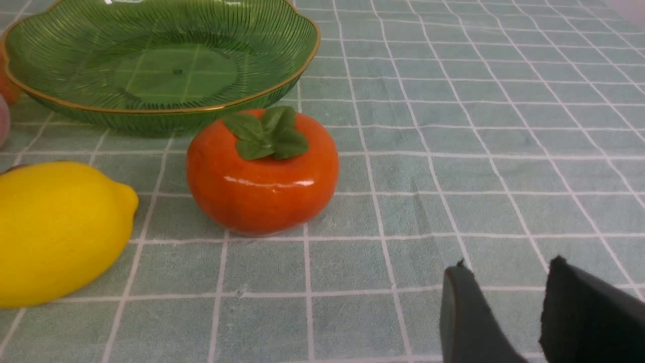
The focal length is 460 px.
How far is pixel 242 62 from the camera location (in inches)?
17.04

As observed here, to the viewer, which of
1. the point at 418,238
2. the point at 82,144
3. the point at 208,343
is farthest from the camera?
the point at 82,144

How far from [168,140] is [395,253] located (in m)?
0.185

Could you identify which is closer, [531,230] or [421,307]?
[421,307]

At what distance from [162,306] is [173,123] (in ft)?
0.438

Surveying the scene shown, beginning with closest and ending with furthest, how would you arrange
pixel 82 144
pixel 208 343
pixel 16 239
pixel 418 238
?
pixel 16 239 → pixel 208 343 → pixel 418 238 → pixel 82 144

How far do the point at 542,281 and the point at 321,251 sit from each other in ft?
0.429

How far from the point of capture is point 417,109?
1.290 feet

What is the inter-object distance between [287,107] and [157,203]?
104mm

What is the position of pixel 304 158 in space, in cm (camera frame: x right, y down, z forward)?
(-1.6, -1.7, 25.3)

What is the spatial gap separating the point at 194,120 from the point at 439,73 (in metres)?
0.245

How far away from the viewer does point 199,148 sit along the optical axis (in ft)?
0.818

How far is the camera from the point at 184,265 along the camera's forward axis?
257 millimetres

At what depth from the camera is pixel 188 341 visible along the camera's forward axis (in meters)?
0.226

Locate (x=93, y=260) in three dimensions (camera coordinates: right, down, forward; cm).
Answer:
(-11.5, 3.4, 22.2)

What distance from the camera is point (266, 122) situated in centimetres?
26.8

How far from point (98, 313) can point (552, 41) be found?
51.3cm

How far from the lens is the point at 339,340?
0.232 metres

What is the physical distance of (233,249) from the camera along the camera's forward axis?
26.8 centimetres

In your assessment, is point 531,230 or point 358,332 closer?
point 358,332

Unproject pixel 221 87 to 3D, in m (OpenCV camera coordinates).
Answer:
(-0.096, -0.088, 0.397)

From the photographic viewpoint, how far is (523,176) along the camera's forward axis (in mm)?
338

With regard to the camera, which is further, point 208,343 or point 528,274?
point 528,274
